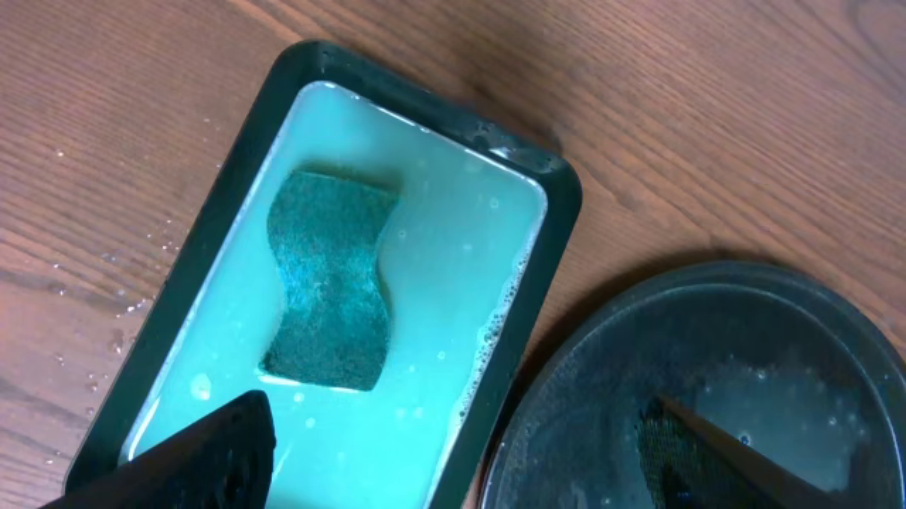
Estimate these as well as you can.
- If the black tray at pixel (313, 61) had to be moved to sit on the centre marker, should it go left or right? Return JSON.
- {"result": "right"}
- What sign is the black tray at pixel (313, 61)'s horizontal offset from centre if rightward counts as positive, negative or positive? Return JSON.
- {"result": "negative"}
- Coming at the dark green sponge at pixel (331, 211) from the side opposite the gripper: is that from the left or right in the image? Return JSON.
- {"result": "left"}
